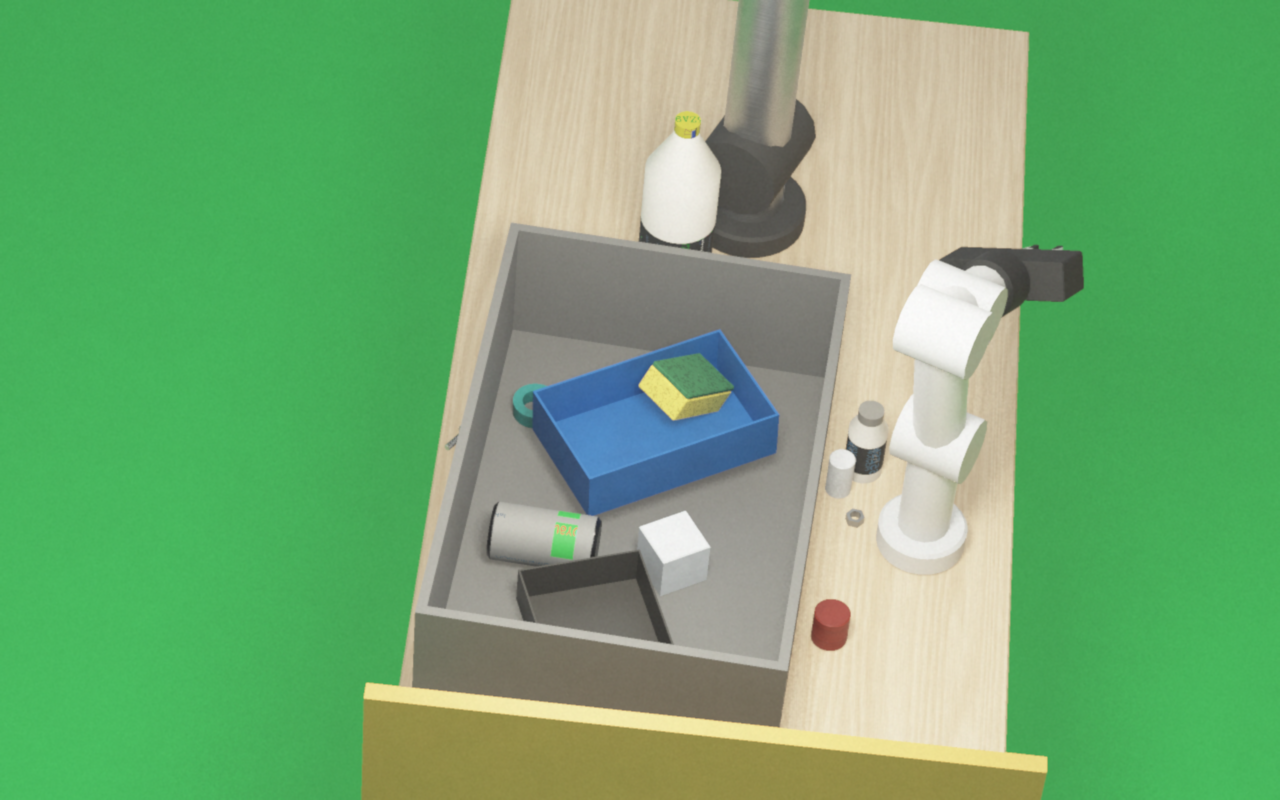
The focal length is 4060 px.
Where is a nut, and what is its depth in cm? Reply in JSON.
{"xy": [855, 521], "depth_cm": 464.9}
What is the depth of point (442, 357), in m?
5.845
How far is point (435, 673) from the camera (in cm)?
437.9
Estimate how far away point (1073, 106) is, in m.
6.293
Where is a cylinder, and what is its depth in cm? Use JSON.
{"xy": [840, 474], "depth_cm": 465.3}
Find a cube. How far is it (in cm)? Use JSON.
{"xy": [674, 553], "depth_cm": 453.0}
